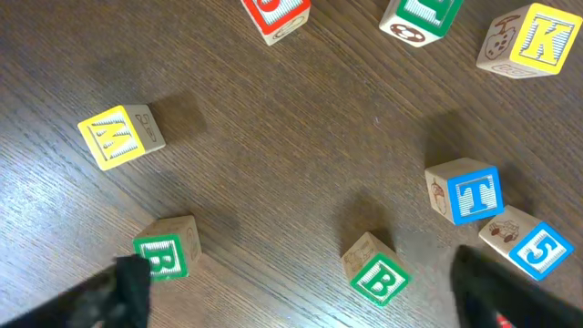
The actual distance between the spot at pixel (523, 178) and the spot at pixel (25, 158) is close to 34.8 cm.
Along the camera's viewing axis, the spot at pixel (25, 158) is 20.3 cm out.
The spot at pixel (383, 87) appears at a camera distance of 19.4 cm.
The depth of the spot at pixel (188, 76) is 19.3 cm.
